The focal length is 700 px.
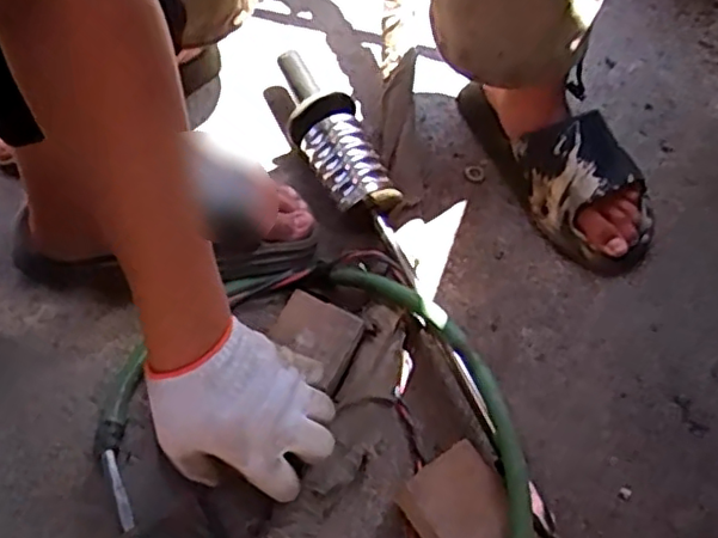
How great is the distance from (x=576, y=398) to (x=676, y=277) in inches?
7.22

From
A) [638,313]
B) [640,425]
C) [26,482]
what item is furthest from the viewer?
[638,313]

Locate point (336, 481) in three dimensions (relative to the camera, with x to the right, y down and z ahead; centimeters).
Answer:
(-1.7, 16.0, 53.1)

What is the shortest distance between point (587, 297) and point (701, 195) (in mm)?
204

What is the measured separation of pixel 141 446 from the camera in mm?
572

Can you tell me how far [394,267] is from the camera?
0.640 meters

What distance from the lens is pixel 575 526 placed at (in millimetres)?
578

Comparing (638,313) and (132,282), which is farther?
(638,313)

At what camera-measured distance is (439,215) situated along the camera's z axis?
71.6 cm

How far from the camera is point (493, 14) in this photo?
1.875 feet

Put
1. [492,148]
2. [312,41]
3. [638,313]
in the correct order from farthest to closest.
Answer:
[312,41], [492,148], [638,313]

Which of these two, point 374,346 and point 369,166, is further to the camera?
point 369,166

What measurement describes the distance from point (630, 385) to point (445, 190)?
0.864 ft

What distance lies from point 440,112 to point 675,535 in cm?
48.2

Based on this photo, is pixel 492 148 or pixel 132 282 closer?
pixel 132 282

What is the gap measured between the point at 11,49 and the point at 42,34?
2.2 centimetres

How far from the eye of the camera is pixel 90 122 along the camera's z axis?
0.383 meters

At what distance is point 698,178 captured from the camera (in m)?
0.784

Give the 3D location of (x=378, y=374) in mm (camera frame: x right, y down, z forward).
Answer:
(16, 89, 594)

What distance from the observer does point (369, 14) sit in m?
0.890

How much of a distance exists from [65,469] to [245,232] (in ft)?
0.818

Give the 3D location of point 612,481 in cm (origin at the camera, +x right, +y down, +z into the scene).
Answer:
(21.2, 17.8, 59.5)

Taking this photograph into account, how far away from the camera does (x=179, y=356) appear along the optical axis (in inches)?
17.76
